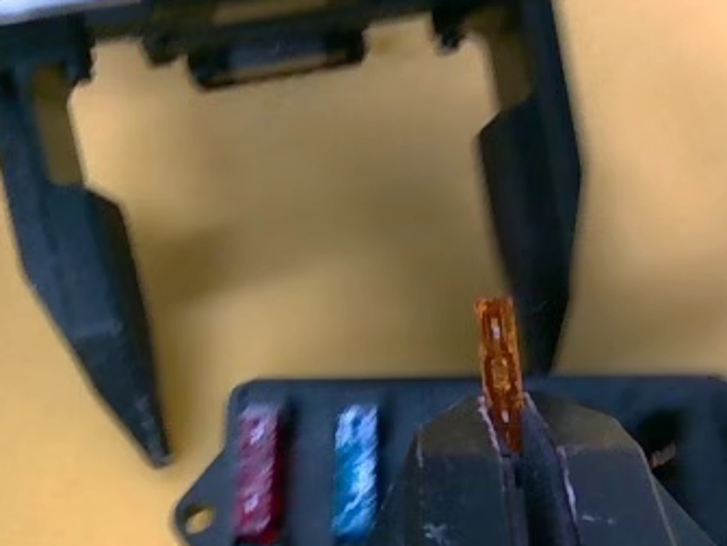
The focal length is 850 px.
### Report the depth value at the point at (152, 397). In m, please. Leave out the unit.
0.16

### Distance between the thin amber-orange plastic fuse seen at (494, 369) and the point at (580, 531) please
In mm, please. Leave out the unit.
33

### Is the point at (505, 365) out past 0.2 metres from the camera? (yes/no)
no

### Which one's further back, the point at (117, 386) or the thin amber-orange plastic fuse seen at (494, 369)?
point at (117, 386)

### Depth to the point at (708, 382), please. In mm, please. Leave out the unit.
143

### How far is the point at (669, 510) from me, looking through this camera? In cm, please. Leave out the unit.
7

